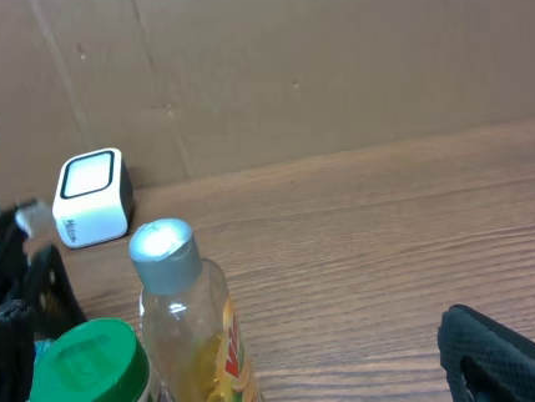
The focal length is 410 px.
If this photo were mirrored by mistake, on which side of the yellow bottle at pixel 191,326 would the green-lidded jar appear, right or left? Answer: right
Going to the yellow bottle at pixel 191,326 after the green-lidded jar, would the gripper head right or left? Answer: right
